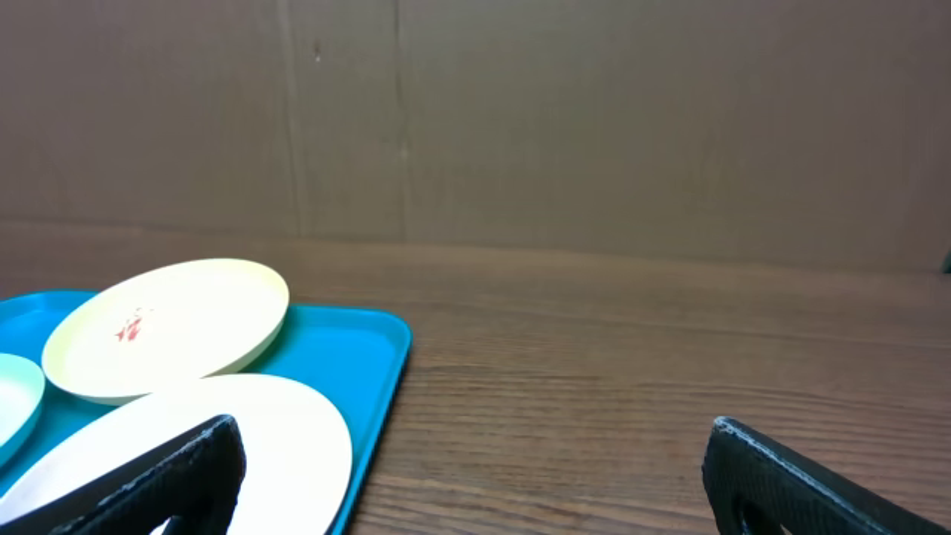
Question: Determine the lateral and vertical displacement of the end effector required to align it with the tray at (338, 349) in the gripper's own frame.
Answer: 0.119 m to the left and 0.171 m down.

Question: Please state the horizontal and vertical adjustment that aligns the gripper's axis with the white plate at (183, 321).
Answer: 0.271 m to the left and 0.162 m down.

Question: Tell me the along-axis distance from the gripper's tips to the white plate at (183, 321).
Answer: 0.311 m.

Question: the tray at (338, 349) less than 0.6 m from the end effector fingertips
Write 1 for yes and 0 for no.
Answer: 1

